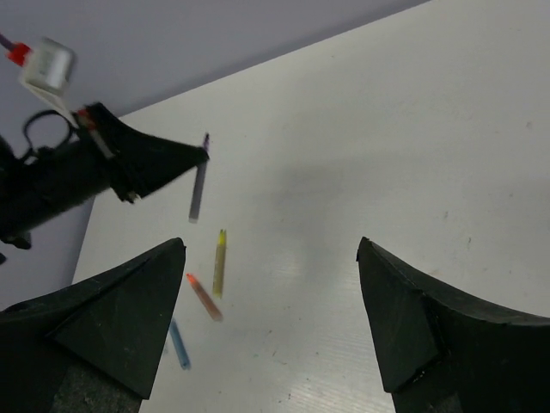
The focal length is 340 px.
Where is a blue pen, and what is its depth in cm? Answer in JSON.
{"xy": [182, 359], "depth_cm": 51.7}
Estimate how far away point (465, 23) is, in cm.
40.8
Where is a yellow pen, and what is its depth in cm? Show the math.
Position in the image: (222, 240)
Endpoints: (217, 296), (222, 230)
Size in the image = sqrt((222 - 217)^2 + (296 - 230)^2) = 66 px
Physical size ≈ 10.4 cm
Depth = focal length * physical size / size in the image = 340 * 10.4 / 66 = 53.6 cm
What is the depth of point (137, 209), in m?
0.72
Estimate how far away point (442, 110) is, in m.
0.39
